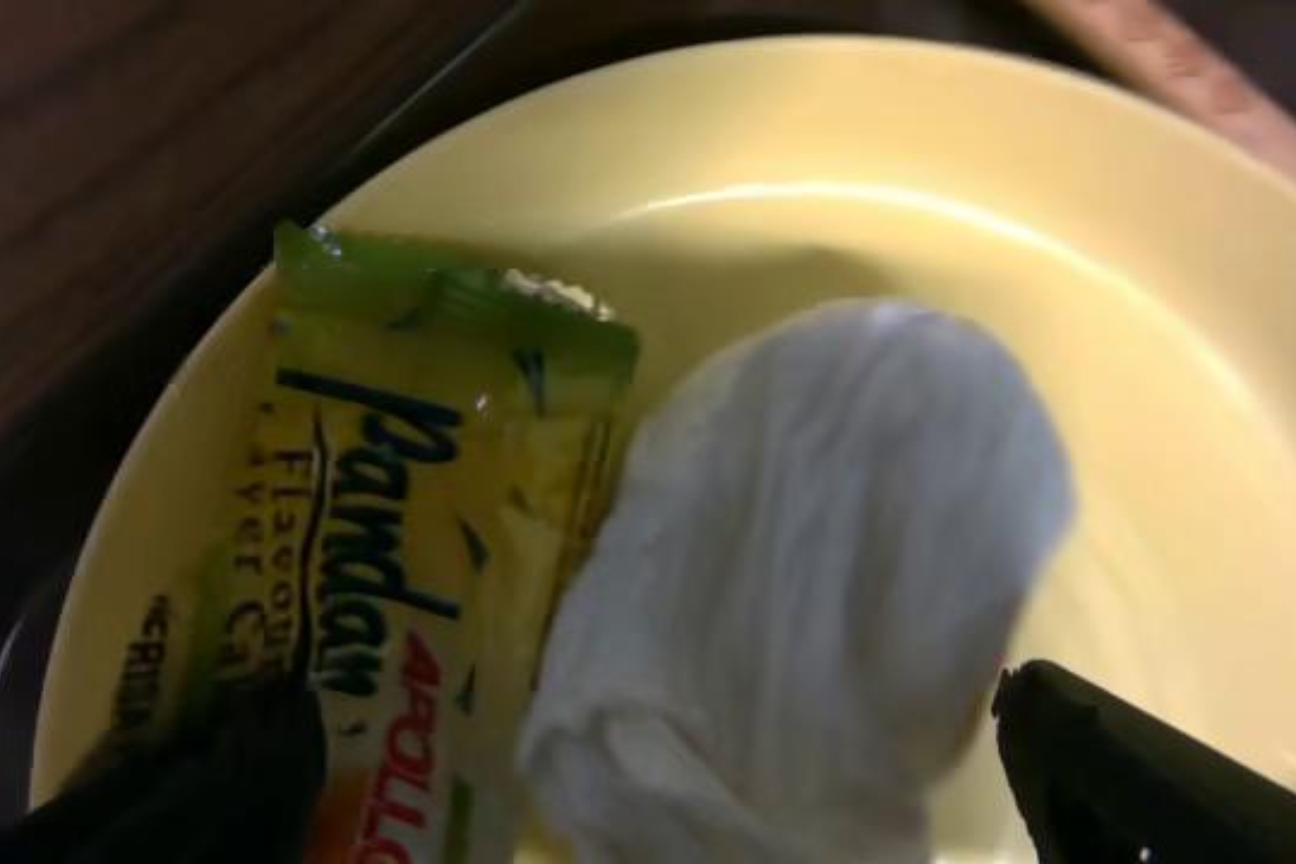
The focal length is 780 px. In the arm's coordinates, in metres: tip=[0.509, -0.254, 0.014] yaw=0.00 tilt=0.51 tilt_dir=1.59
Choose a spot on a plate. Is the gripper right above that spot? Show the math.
Plate: pixel (1225, 409)
Going straight down, the gripper lands at: (645, 709)
Offset right in the image: about 0.075 m
Offset up in the image: about 0.038 m
Image right, in the arm's axes = (cos(yaw), sin(yaw)) = (cos(0.00), sin(0.00)) = (1.000, 0.000)
Image up, in the arm's axes = (-sin(yaw), cos(yaw)) = (0.000, 1.000)
Move = offset right * image right + offset up * image up = 0.075 * (1.000, 0.000) + 0.038 * (0.000, 1.000) = (0.075, 0.038) m
Target = tip + move = (0.509, -0.254) + (0.075, 0.038) = (0.584, -0.216) m
Length of the move = sqrt(0.075^2 + 0.038^2) = 0.084 m
Lined up (within 0.02 m)? 0.084 >= 0.02, so no
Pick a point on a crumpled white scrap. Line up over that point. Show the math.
Crumpled white scrap: pixel (829, 565)
Going straight down, the gripper lands at: (645, 709)
Offset right in the image: about 0.022 m
Offset up in the image: about 0.018 m
Image right, in the arm's axes = (cos(yaw), sin(yaw)) = (cos(0.00), sin(0.00)) = (1.000, 0.000)
Image up, in the arm's axes = (-sin(yaw), cos(yaw)) = (0.000, 1.000)
Move = offset right * image right + offset up * image up = 0.022 * (1.000, 0.000) + 0.018 * (0.000, 1.000) = (0.022, 0.018) m
Target = tip + move = (0.509, -0.254) + (0.022, 0.018) = (0.531, -0.236) m
Length of the move = sqrt(0.022^2 + 0.018^2) = 0.028 m
Lined up before moving (within 0.02 m)? 0.028 >= 0.02, so no
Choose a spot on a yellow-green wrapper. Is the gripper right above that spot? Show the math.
Yellow-green wrapper: pixel (397, 541)
Going straight down, the gripper lands at: (645, 709)
Offset right in the image: about -0.028 m
Offset up in the image: about 0.021 m
Image right, in the arm's axes = (cos(yaw), sin(yaw)) = (cos(0.00), sin(0.00)) = (1.000, 0.000)
Image up, in the arm's axes = (-sin(yaw), cos(yaw)) = (0.000, 1.000)
Move = offset right * image right + offset up * image up = -0.028 * (1.000, 0.000) + 0.021 * (0.000, 1.000) = (-0.028, 0.021) m
Target = tip + move = (0.509, -0.254) + (-0.028, 0.021) = (0.481, -0.233) m
Length of the move = sqrt((-0.028)^2 + 0.021^2) = 0.035 m
Lined up (within 0.02 m)? 0.035 >= 0.02, so no
